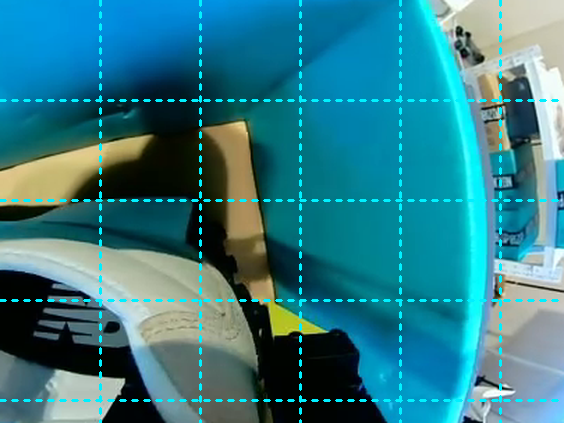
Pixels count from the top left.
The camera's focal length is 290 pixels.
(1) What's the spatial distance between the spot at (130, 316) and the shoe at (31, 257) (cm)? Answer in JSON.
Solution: {"estimate_cm": 3.6}
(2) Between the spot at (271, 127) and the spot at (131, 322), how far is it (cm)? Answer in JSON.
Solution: {"estimate_cm": 10.8}
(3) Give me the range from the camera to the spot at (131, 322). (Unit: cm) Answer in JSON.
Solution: {"estimate_cm": 6.0}
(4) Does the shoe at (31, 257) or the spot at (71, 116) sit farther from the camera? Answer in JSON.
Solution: {"estimate": "spot at (71, 116)"}
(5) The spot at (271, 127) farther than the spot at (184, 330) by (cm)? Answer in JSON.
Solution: {"estimate_cm": 7.5}
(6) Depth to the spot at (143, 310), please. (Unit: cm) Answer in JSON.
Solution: {"estimate_cm": 6.2}
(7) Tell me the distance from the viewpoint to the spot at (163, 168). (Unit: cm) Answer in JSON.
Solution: {"estimate_cm": 15.4}
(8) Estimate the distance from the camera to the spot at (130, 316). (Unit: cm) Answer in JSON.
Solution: {"estimate_cm": 6.1}
